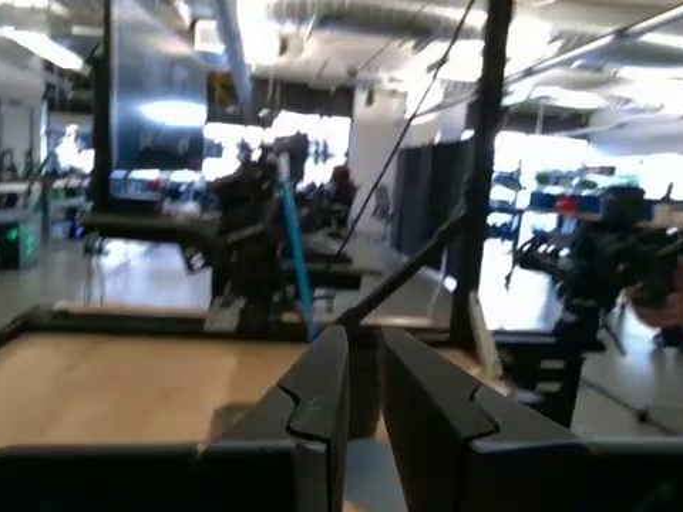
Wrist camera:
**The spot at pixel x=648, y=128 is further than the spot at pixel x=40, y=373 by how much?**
411.9 centimetres.

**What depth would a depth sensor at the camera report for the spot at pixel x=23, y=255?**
450.0 centimetres.

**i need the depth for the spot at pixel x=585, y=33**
428.6 centimetres.

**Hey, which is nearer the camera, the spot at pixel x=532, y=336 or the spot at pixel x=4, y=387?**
The spot at pixel x=4, y=387.

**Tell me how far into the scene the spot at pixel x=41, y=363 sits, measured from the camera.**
60.0 centimetres.

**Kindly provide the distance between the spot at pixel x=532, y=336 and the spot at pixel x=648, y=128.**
485.8 centimetres.

